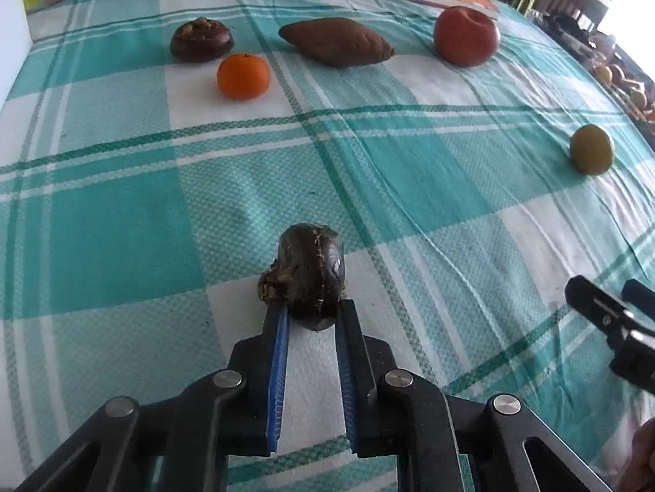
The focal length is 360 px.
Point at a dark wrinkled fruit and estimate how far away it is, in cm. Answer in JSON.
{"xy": [311, 277], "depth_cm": 11.4}
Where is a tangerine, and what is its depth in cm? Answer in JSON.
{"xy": [244, 75], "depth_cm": 20.2}
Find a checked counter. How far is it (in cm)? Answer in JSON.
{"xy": [428, 195], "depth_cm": 20.2}
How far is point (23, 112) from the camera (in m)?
0.181
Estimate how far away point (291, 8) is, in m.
0.313
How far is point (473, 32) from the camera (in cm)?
27.6
